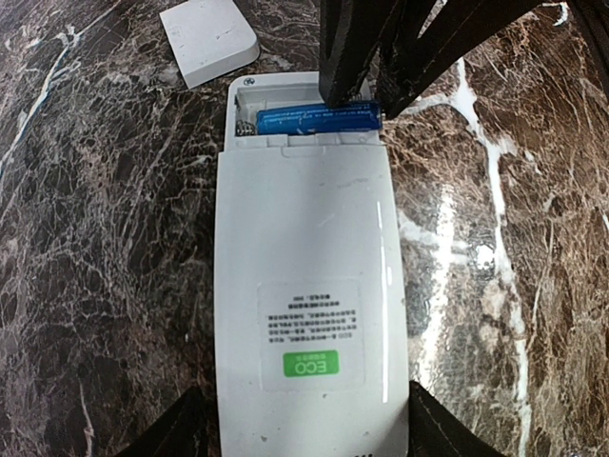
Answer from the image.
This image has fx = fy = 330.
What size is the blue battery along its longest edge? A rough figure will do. 4 cm.
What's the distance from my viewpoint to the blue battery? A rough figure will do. 10 cm.
